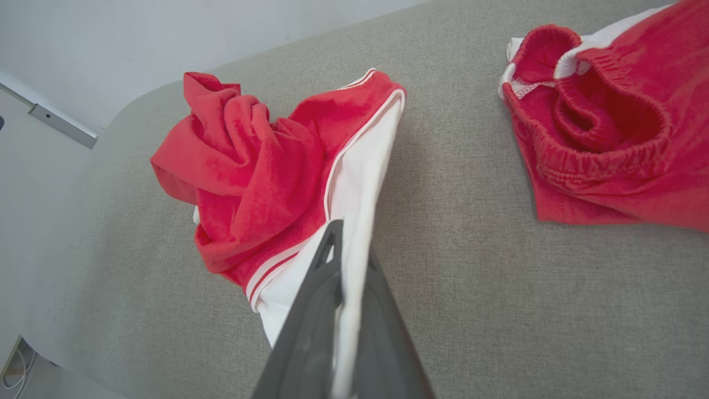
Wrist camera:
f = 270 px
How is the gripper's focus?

Somewhat blurry

Is the point at (135, 309) set back farther from the camera than the point at (652, 70)? (yes/no)

Yes

How much distance separates the camera from the point at (96, 325), in mm?

283

depth of the point at (61, 125)
(in mm)

864

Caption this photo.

A gripper holds a red and white garment above a grey fabric surface, with another red garment nearby.

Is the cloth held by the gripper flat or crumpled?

Crumpled

